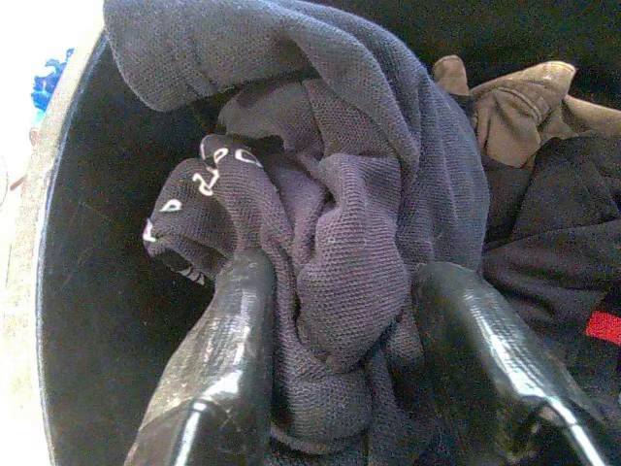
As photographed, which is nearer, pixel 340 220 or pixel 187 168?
pixel 340 220

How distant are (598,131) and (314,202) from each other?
0.227m

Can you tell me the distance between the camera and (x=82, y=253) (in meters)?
0.119

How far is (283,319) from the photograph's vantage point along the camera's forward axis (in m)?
0.086

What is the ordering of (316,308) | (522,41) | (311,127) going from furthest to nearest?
(522,41)
(311,127)
(316,308)

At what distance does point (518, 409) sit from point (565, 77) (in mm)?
240

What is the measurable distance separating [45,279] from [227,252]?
4.9 cm

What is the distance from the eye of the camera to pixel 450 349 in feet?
0.246

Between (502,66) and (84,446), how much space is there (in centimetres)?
27.8

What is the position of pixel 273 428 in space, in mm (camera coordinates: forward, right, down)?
(83, -9, 41)

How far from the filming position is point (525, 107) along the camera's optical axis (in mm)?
222

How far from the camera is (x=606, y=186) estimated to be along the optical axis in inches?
7.03

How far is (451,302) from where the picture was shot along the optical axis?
0.077 metres

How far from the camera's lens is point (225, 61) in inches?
3.88

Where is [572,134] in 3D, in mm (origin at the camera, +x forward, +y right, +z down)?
(241, 159, -61)

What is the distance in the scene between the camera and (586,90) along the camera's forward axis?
0.251 m

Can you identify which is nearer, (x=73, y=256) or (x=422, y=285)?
(x=422, y=285)

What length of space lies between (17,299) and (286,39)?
0.313 feet

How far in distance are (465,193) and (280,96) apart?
0.208ft

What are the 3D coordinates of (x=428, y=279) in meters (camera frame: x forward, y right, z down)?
(0.088, 0.025, 0.010)

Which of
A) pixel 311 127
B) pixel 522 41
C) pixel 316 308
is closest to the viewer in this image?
pixel 316 308

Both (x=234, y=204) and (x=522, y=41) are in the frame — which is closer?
(x=234, y=204)

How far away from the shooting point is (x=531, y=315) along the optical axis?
0.174 meters
